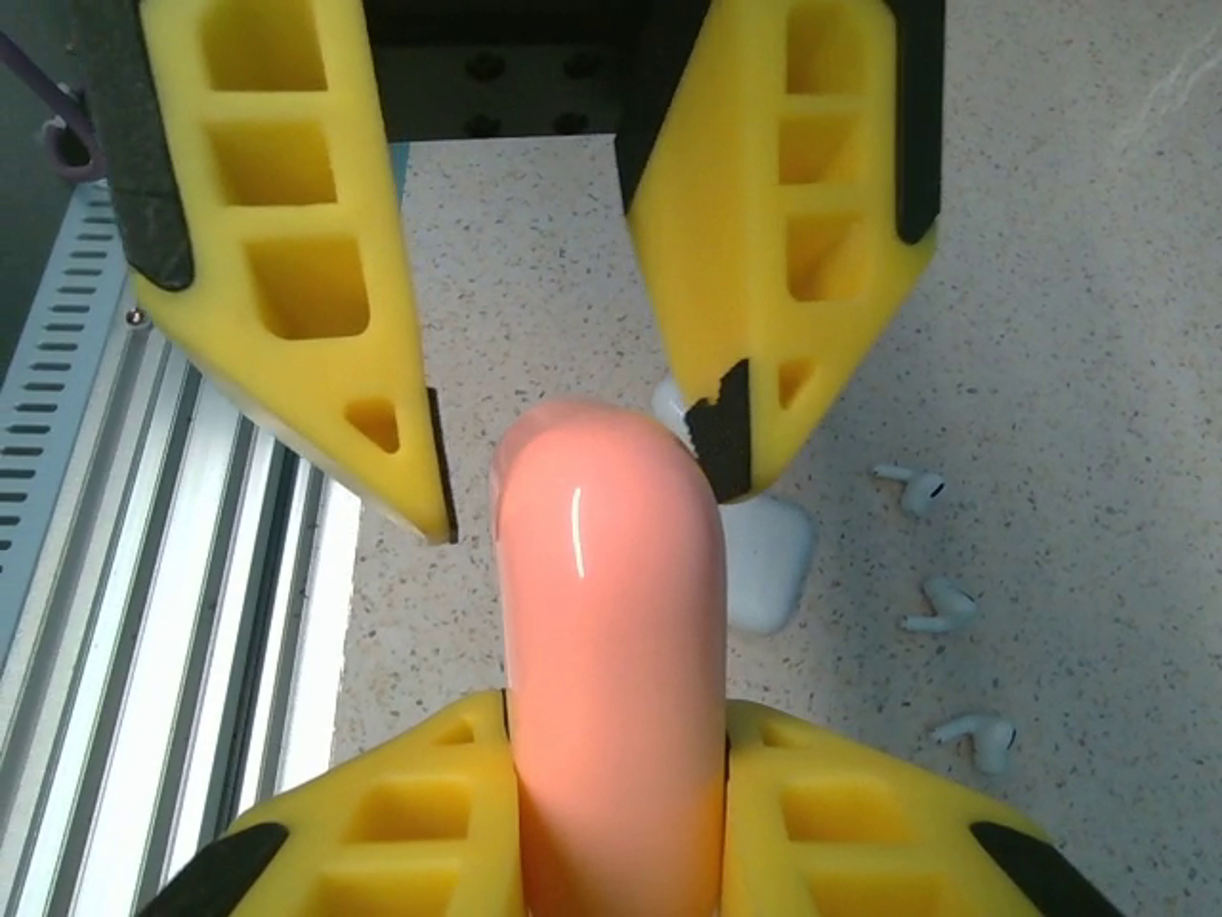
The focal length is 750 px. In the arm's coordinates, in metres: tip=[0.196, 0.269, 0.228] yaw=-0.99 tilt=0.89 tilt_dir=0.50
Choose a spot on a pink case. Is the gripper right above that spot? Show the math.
Pink case: pixel (611, 575)
Spot straight below the gripper: (624, 743)
Error right in the picture ~ -0.005 m
Error up in the picture ~ 0.011 m
Picture right, in the arm's axes = (cos(yaw), sin(yaw)) = (cos(-0.99), sin(-0.99)) = (0.549, -0.836)
Picture up, in the arm's axes = (-sin(yaw), cos(yaw)) = (0.836, 0.549)
Move = error right * picture right + error up * picture up = -0.005 * (0.549, -0.836) + 0.011 * (0.836, 0.549) = (0.006, 0.010) m
Goal = tip + move = (0.196, 0.269) + (0.006, 0.010) = (0.202, 0.279) m
Distance to move = sqrt(0.006**2 + 0.010**2) = 0.012 m
Lined up (within 0.02 m)? 0.012 < 0.02, so yes
